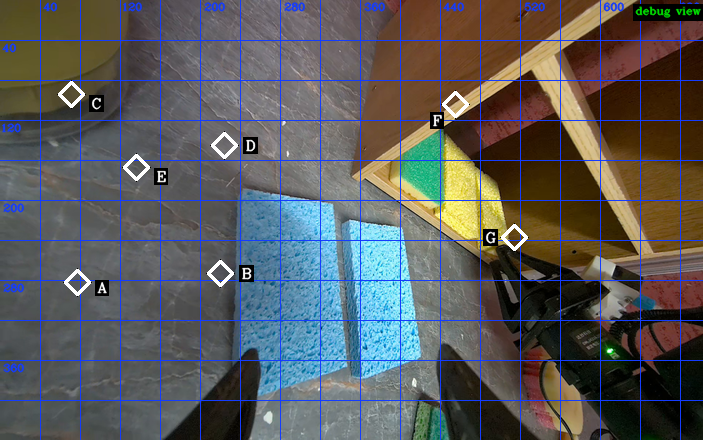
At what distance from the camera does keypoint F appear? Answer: 17.8 centimeters
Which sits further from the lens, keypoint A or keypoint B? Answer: keypoint B
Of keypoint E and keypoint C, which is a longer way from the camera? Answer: keypoint E
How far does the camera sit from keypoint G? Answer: 41.4 centimeters
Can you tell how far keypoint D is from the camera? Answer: 18.7 centimeters
